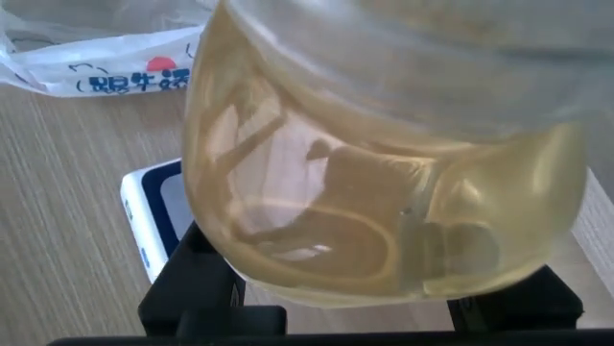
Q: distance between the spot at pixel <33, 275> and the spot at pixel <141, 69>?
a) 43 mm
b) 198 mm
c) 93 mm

b)

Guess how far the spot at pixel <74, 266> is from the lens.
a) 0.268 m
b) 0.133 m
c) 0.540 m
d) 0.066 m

a)

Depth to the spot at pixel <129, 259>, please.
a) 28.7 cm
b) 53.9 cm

a)

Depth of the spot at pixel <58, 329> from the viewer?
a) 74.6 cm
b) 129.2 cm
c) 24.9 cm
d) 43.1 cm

c)

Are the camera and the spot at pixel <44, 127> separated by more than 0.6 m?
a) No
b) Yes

a)

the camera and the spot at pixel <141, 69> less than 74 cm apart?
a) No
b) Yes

b)

